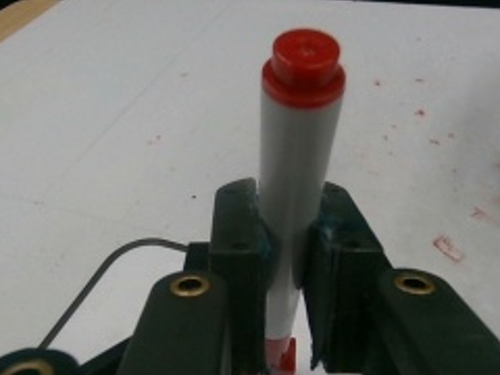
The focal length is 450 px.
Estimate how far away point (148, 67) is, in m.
0.313
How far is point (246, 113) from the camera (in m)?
0.268
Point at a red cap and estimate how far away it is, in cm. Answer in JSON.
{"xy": [305, 76], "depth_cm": 6.7}
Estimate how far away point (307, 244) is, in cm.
9.8
